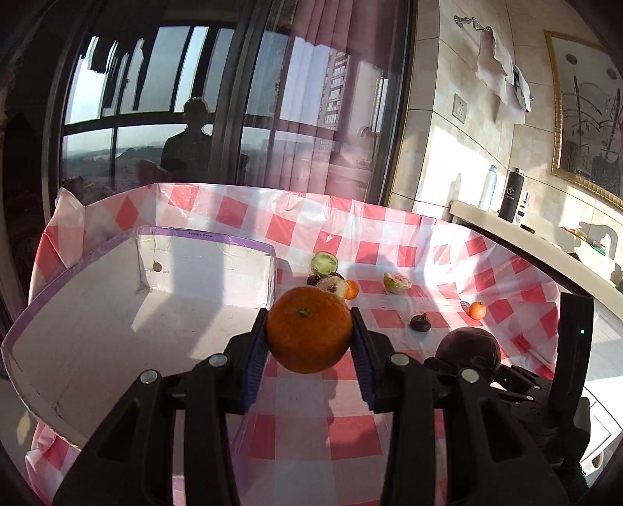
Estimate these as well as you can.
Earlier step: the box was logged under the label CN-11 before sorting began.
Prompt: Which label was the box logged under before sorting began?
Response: The box was logged under the label CN-11.

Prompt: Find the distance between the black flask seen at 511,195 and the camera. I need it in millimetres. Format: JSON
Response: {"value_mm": 593}

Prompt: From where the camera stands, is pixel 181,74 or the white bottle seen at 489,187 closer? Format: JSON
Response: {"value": "pixel 181,74"}

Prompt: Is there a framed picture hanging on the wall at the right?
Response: Yes, there is.

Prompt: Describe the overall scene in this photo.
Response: A black gripper holds a round orange fruit above a surface covered with a red and white checkered cloth. An open white box with a purple rim sits to the left, and several other small items lie scattered on the cloth. Behind are dark-framed windows with a sheer curtain, and a tiled wall with a counter and a framed picture is on the right.

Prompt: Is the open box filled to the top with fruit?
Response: No, it looks nearly empty.

